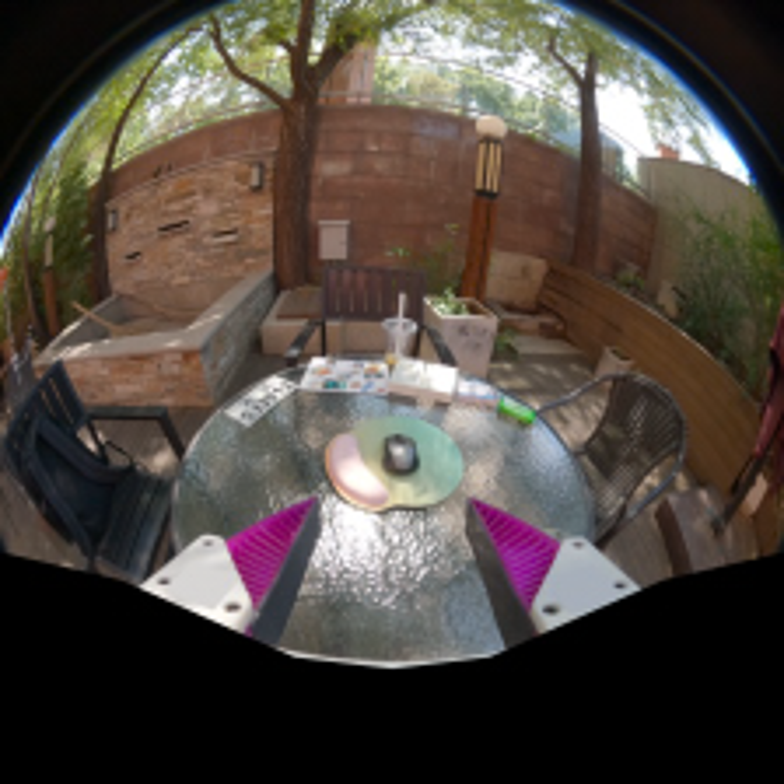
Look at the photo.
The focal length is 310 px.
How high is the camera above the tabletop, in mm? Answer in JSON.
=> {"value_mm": 402}
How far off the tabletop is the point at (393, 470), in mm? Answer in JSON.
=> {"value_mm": 16}
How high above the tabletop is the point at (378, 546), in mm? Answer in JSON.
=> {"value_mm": 0}
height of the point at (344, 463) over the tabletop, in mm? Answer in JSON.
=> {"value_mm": 23}
